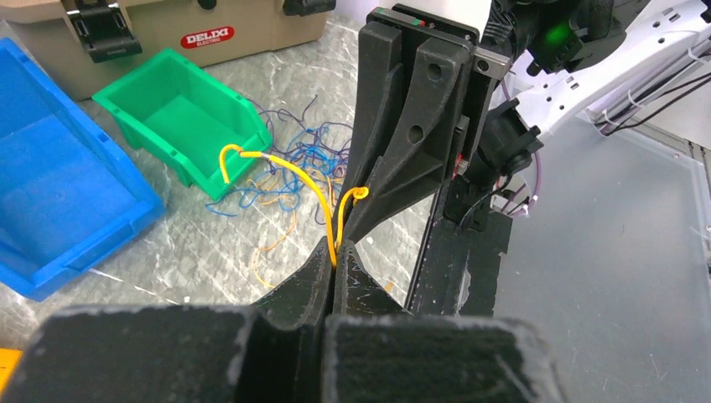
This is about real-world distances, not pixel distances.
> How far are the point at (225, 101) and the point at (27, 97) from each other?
Straight line: 9.2 inches.
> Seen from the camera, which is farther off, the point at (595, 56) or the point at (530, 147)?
the point at (530, 147)
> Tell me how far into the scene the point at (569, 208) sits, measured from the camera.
Approximately 24.5 inches.
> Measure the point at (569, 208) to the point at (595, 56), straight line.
It's about 16.8 inches.
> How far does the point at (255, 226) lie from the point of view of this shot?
Close to 19.1 inches.
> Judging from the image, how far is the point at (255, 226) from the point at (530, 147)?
Straight line: 14.7 inches.
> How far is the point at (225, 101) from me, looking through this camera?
Its depth is about 19.2 inches.
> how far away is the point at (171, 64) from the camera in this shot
That's 19.2 inches.
